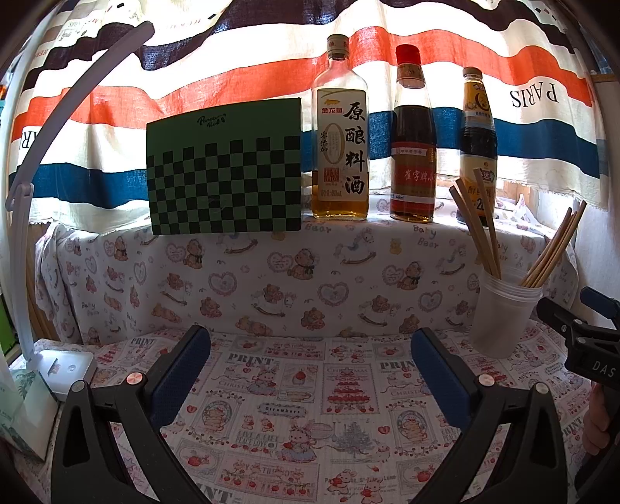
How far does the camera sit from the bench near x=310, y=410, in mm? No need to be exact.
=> The depth of the bench near x=310, y=410 is 184 mm.
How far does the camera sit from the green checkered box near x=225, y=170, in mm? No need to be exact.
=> The depth of the green checkered box near x=225, y=170 is 208 mm.
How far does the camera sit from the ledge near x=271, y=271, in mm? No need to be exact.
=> The depth of the ledge near x=271, y=271 is 268 mm.
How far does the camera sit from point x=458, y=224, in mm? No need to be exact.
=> The depth of point x=458, y=224 is 273 mm.
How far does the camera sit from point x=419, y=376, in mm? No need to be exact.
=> The depth of point x=419, y=376 is 215 mm.
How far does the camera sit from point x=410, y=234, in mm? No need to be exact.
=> The depth of point x=410, y=234 is 252 mm.
